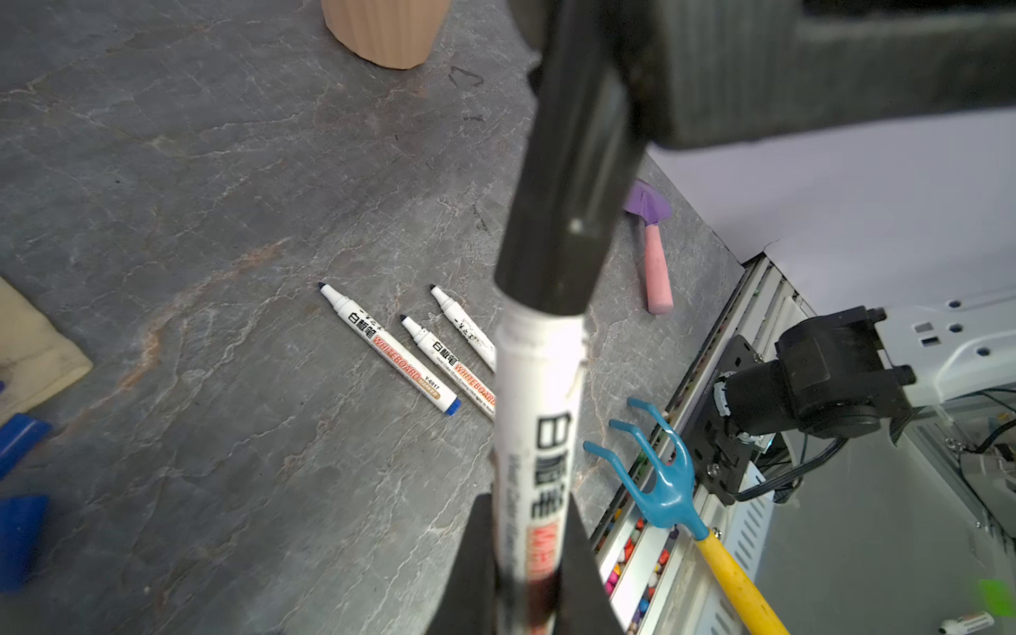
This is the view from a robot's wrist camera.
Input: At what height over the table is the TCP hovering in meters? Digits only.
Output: 0.157
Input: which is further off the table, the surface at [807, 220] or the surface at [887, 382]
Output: surface at [887, 382]
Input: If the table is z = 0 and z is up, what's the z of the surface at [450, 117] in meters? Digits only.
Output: 0.000
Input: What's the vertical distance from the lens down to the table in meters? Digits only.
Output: 0.254
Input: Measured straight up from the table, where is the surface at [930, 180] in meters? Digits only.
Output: 0.187
